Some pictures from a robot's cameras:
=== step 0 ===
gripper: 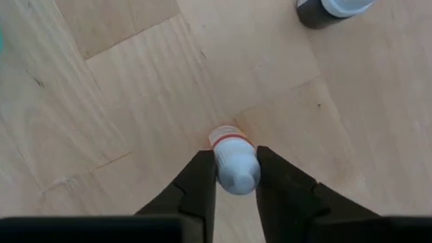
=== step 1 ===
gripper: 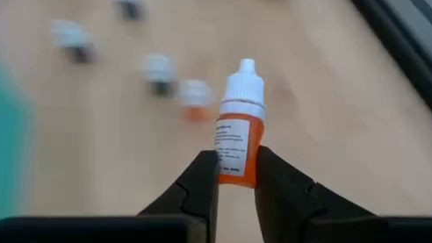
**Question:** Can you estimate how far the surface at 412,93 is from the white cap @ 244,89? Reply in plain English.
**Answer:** My estimate is 8.8 in.

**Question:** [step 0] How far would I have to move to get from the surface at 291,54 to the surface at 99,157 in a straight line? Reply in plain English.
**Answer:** About 3.9 in.

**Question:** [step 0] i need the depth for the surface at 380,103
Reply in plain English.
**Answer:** Estimated at 5.2 in.

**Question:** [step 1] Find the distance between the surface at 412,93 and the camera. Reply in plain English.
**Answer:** Approximately 10.3 in.

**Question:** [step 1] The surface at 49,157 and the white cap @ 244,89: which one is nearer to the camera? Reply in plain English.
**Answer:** The white cap @ 244,89 is closest.

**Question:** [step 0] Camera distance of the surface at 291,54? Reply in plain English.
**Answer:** About 5.0 in.

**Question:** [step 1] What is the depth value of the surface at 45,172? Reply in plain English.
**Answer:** 8.9 in.

